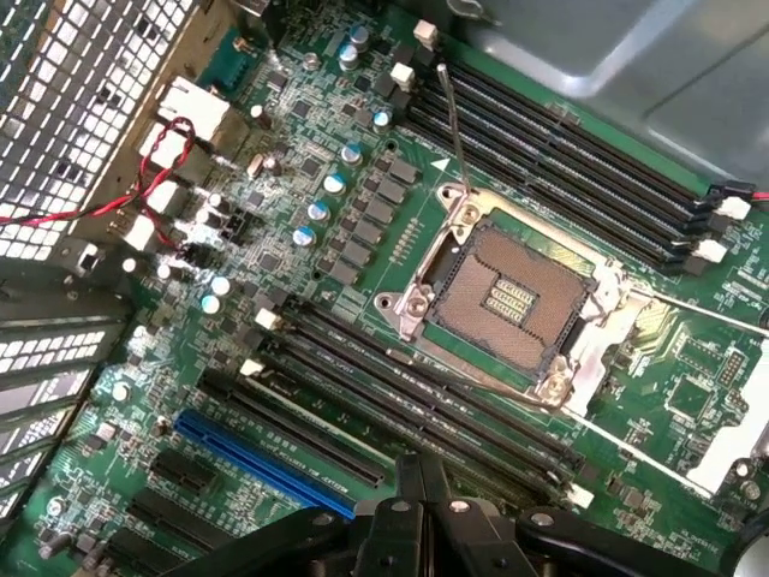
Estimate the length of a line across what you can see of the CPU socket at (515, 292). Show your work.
Actual span ≈ 7.7 cm
Opposite edges: (468, 377), (554, 225)
Apparent span = √((554 − 468)² + (377 − 225)²) = 175 px
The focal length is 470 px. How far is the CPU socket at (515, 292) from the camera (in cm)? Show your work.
Depth = focal length × actual span ÷ apparent span = 470 × 7.7 ÷ 175 = 20.7 cm
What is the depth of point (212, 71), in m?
0.20
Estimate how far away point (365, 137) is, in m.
0.21
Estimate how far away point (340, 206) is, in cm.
21.1
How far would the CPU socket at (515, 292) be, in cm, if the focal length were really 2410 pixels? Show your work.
Depth = focal length × actual span ÷ apparent span = 2410 × 7.7 ÷ 175 = 106.0 cm
